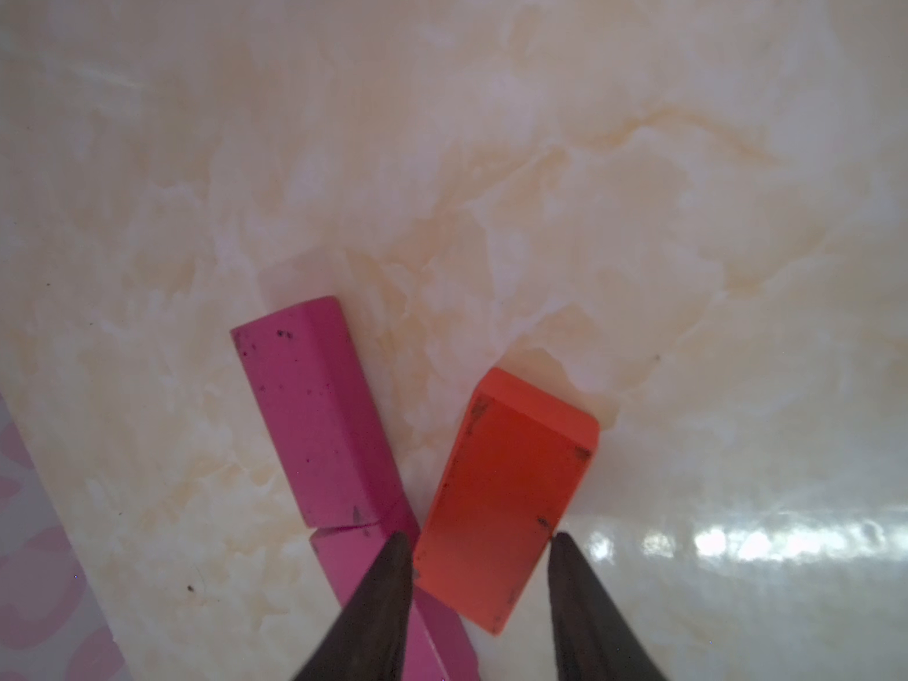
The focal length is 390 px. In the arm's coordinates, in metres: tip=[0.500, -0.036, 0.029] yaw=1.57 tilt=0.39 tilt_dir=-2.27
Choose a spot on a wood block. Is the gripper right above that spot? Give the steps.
Wood block: pixel (524, 447)
Where the gripper would land: (480, 550)
Gap right in the image ~ 0.010 m
Gap up in the image ~ 0.027 m
Image right, in the arm's axes = (cos(yaw), sin(yaw)) = (cos(1.57), sin(1.57)) = (0.001, 1.000)
Image up, in the arm's axes = (-sin(yaw), cos(yaw)) = (-1.000, 0.001)
Move = gap right * image right + gap up * image up = 0.010 * (0.001, 1.000) + 0.027 * (-1.000, 0.001) = (-0.027, 0.010) m
New position = tip + move = (0.500, -0.036) + (-0.027, 0.010) = (0.473, -0.026) m
Length of the move = sqrt((-0.027)**2 + 0.010**2) = 0.029 m
Lined up (within 0.02 m)? 0.029 >= 0.02, so no
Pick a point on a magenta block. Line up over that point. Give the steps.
Magenta block: pixel (296, 351)
Where the gripper would land: (480, 550)
Gap right in the image ~ -0.051 m
Gap up in the image ~ 0.043 m
Image right, in the arm's axes = (cos(yaw), sin(yaw)) = (cos(1.57), sin(1.57)) = (0.001, 1.000)
Image up, in the arm's axes = (-sin(yaw), cos(yaw)) = (-1.000, 0.001)
Move = gap right * image right + gap up * image up = -0.051 * (0.001, 1.000) + 0.043 * (-1.000, 0.001) = (-0.043, -0.051) m
New position = tip + move = (0.500, -0.036) + (-0.043, -0.051) = (0.457, -0.087) m
Length of the move = sqrt((-0.043)**2 + (-0.051)**2) = 0.067 m
Already lined up (within 0.02 m)? 0.067 >= 0.02, so no
